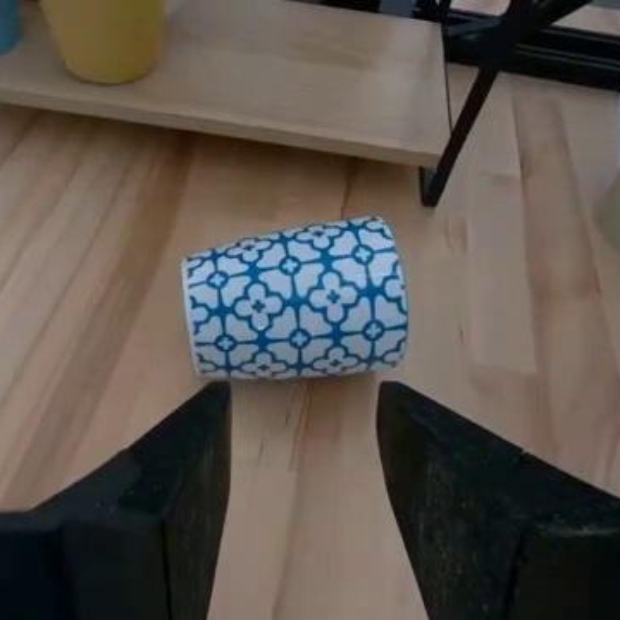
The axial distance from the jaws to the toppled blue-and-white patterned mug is 15.6 centimetres.
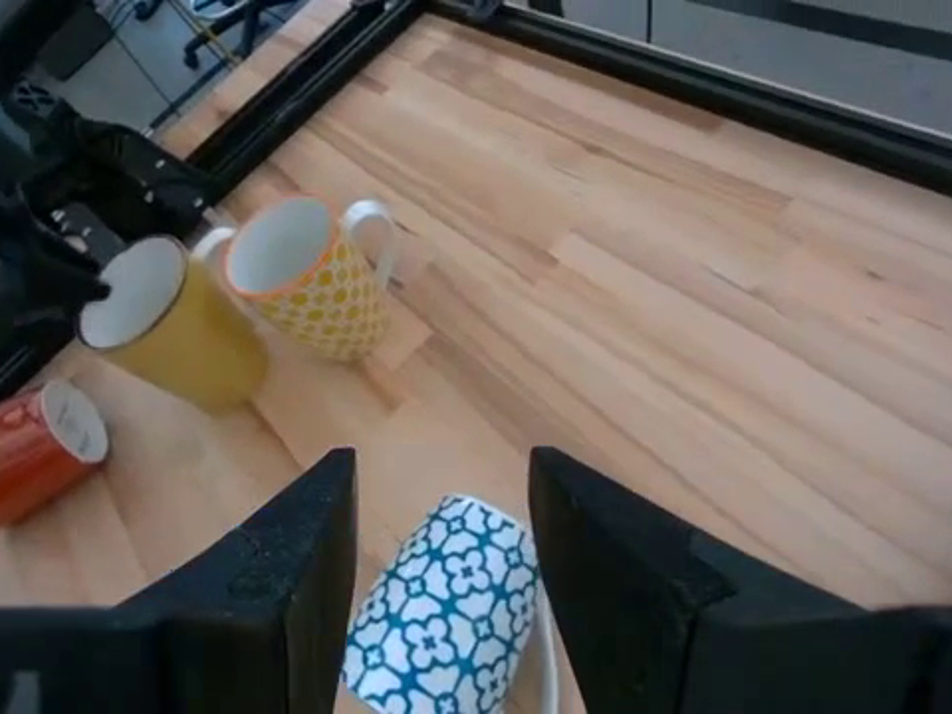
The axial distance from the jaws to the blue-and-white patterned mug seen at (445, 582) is 14.4 centimetres.
